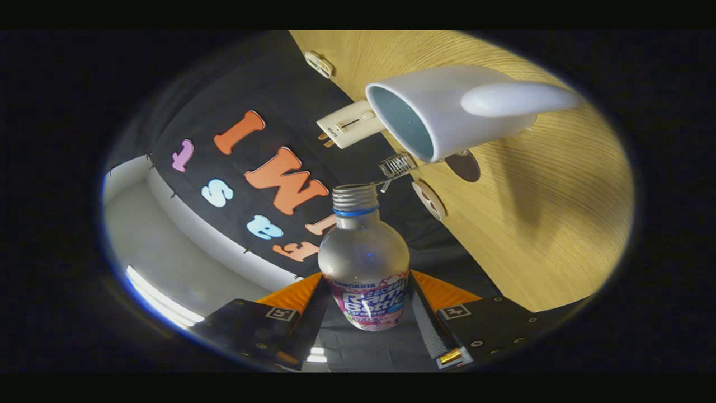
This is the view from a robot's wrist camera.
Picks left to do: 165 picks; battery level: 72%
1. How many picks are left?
There are 165 picks left to do.
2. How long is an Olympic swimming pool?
An Olympic swimming pool is 50 metres long.
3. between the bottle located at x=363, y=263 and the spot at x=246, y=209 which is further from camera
The spot at x=246, y=209
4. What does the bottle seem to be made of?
It seems to be made of metal.
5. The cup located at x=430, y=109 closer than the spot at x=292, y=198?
Yes
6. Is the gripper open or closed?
Partly open, around the bottle
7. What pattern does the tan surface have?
It has a wood-grain pattern of fine lines.
